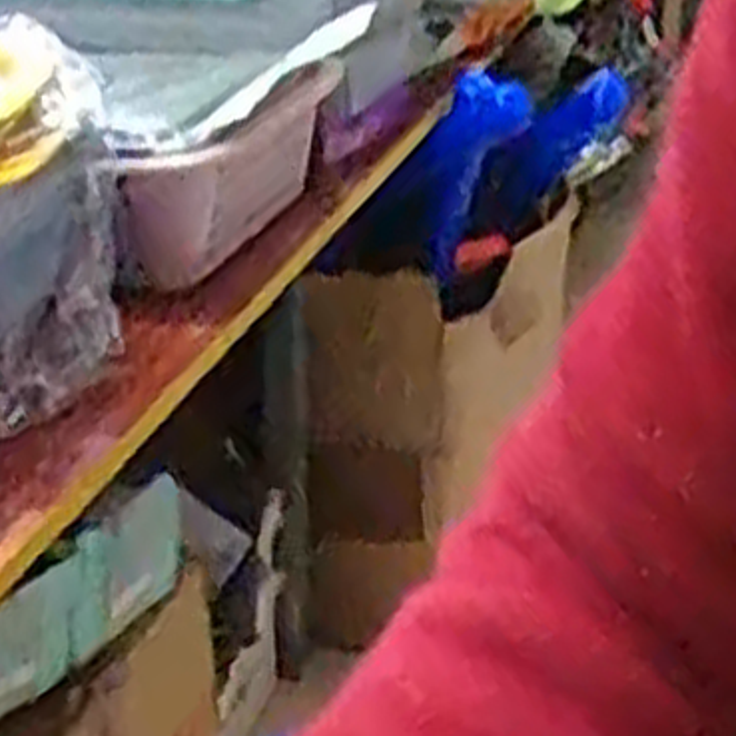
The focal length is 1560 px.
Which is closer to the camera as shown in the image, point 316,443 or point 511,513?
point 511,513

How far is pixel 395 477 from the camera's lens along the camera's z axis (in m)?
1.22

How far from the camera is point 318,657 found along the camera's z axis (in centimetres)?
120.4

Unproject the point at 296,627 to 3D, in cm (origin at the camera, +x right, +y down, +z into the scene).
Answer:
(-5.4, 19.7, 117.7)

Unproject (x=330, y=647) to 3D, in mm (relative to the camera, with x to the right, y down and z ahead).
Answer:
(-29, 219, 1211)

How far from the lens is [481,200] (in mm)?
1241

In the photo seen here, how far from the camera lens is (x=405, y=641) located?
39.6 cm

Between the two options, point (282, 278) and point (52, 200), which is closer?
point (52, 200)

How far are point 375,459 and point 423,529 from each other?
0.289 ft

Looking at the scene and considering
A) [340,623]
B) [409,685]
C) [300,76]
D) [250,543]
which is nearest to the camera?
[409,685]

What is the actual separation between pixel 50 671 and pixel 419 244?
50.0 centimetres

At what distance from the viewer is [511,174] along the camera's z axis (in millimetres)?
1271

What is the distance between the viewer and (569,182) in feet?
4.40

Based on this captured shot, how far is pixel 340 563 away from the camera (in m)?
1.20

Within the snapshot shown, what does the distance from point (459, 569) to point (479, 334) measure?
855mm

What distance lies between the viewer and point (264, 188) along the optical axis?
0.82m

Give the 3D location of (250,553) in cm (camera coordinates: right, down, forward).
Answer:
(-8.4, 13.2, 110.4)

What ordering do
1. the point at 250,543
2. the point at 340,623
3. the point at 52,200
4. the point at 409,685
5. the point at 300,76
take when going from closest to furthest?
the point at 409,685 → the point at 52,200 → the point at 300,76 → the point at 250,543 → the point at 340,623

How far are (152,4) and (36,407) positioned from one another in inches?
13.21

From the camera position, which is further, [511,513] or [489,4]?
[489,4]

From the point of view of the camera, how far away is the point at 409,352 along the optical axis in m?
1.19

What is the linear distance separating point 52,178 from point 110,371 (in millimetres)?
117

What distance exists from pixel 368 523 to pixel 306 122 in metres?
0.43
